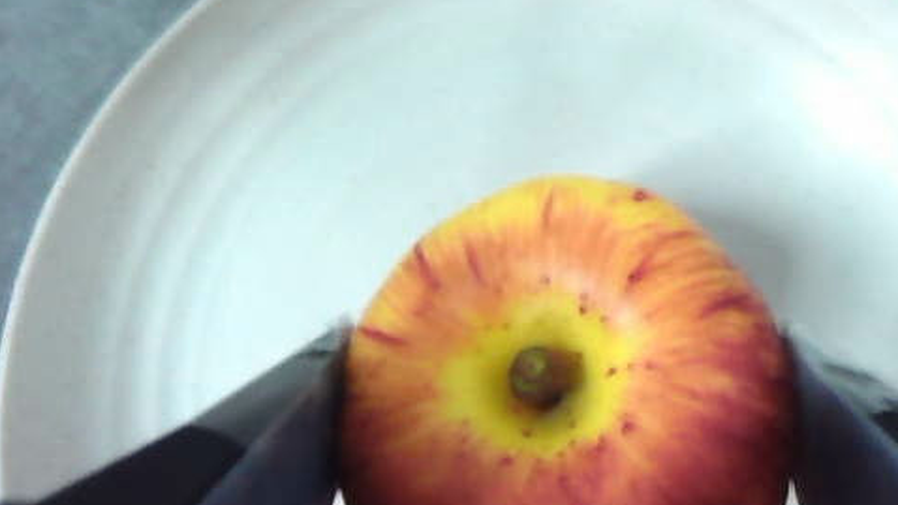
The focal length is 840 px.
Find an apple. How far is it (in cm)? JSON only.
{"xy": [572, 395], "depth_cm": 10.6}
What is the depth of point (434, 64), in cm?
18.8
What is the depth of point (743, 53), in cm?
17.4
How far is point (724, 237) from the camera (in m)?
0.174
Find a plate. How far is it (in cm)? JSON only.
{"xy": [466, 36], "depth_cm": 18.5}
